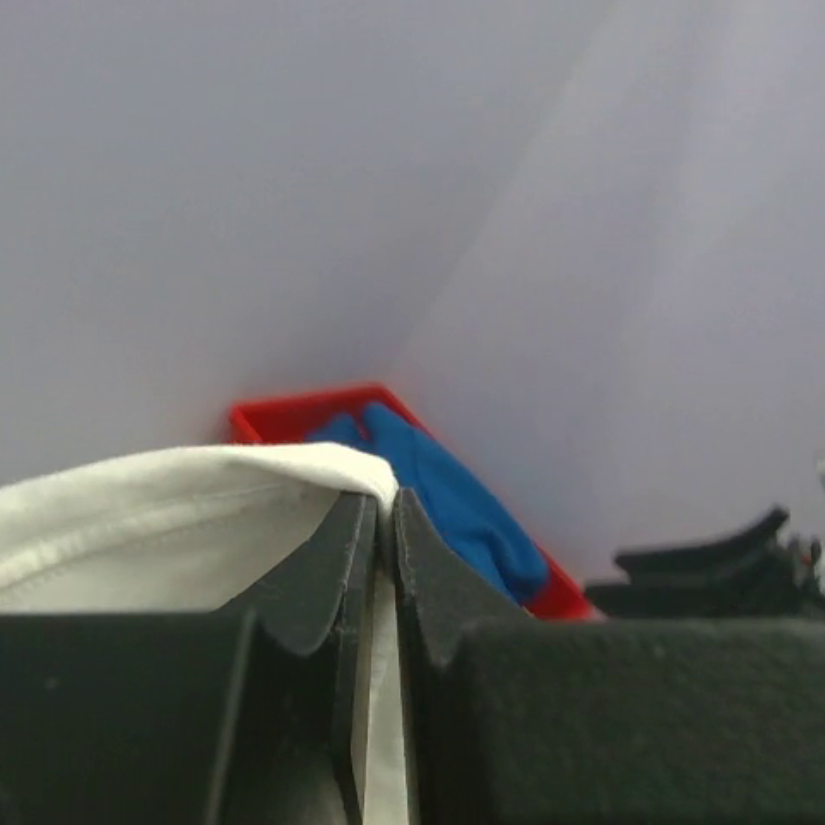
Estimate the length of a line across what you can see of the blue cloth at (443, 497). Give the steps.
True size: about 35.5 cm
Edges: (340, 415), (547, 579)
Size in the image = sqrt((547 - 340)^2 + (579 - 415)^2) = 264 px
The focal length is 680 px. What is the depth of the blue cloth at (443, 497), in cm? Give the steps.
Distance from the camera = focal length * true size / size in the image = 680 * 35.5 / 264 = 91.4 cm
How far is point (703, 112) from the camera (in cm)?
70.9
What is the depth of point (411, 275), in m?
0.866
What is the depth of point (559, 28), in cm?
73.1
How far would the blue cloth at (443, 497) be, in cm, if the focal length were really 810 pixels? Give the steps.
Distance from the camera = focal length * true size / size in the image = 810 * 35.5 / 264 = 108.9 cm
